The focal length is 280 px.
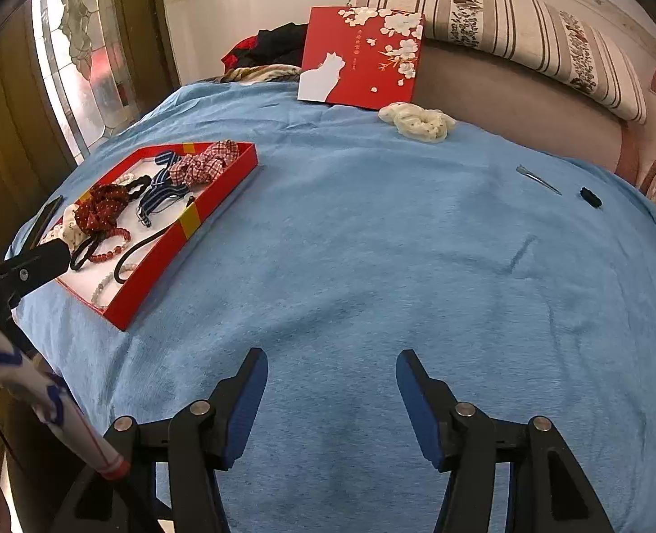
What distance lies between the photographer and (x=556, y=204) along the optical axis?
28.8cm

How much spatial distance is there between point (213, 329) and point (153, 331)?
0.179ft

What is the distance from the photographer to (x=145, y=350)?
17.2cm

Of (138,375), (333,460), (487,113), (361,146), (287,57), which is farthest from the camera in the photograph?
(287,57)

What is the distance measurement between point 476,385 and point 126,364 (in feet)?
0.852

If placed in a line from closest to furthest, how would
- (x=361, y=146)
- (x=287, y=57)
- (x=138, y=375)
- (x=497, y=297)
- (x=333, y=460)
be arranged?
(x=333, y=460) < (x=138, y=375) < (x=497, y=297) < (x=361, y=146) < (x=287, y=57)

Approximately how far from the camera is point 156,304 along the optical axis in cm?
20.0

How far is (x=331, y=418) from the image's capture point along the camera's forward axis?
147 millimetres

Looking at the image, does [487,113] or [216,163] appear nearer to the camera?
[216,163]

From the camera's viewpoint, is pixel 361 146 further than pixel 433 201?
Yes

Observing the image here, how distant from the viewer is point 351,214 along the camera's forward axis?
0.876 feet

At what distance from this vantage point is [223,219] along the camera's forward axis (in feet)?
0.882

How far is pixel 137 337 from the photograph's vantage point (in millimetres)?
178

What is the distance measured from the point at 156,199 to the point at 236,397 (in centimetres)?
29.0

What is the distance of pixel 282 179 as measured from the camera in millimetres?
310

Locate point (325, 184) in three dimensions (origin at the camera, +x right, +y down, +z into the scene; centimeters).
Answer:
(-0.3, -9.1, 29.8)

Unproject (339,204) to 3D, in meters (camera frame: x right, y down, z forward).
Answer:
(0.011, -0.063, 0.276)

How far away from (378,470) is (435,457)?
9.1cm

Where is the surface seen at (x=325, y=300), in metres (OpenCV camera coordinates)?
(-0.002, 0.025, 0.203)

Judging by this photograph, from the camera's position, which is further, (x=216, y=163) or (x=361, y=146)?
(x=361, y=146)

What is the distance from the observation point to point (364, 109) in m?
0.478

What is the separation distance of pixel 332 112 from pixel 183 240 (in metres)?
0.365

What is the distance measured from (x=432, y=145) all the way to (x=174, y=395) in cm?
43.8
